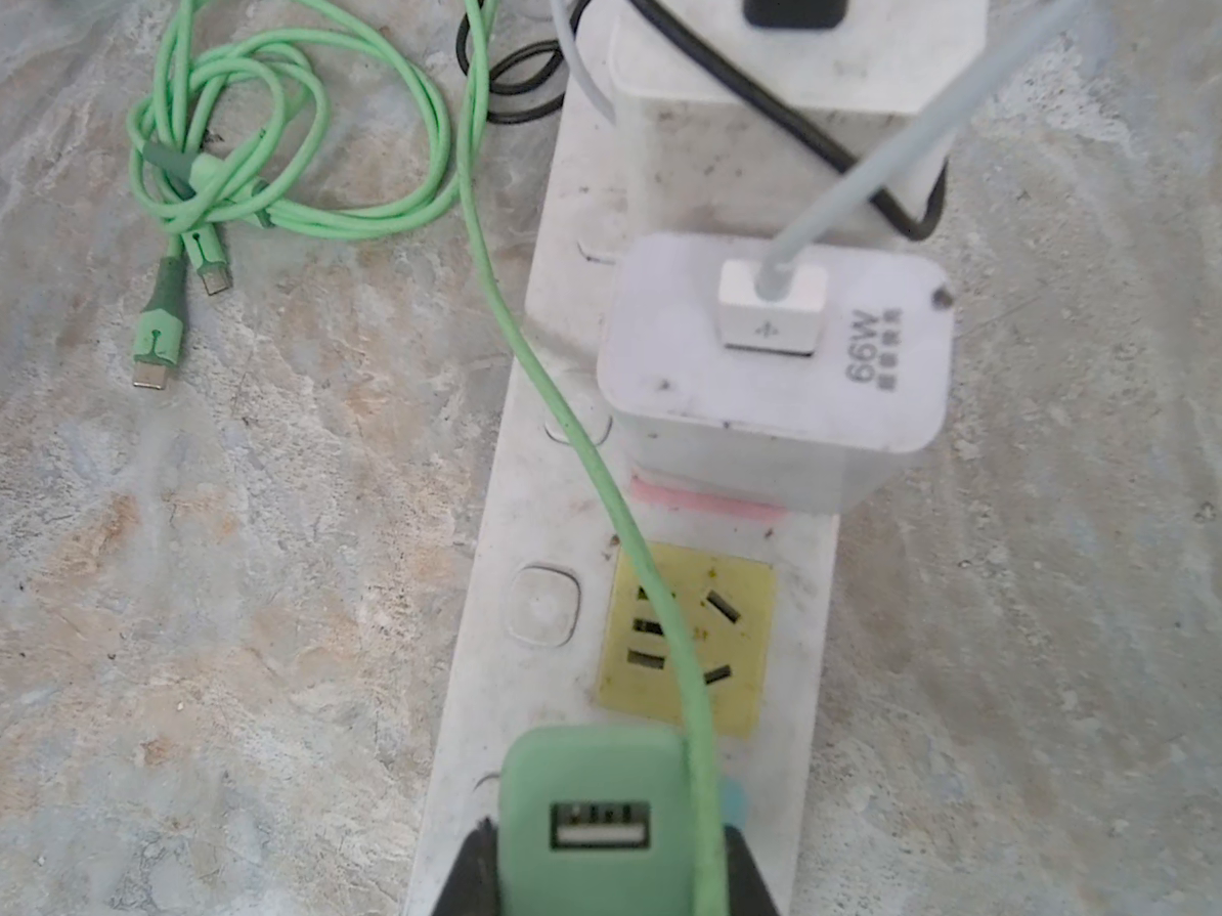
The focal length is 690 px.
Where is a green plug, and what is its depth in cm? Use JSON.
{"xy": [159, 330], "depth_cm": 20.6}
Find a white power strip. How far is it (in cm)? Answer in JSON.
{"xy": [548, 547], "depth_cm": 15.4}
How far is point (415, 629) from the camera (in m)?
0.186
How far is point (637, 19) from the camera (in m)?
0.105
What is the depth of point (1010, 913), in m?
0.157
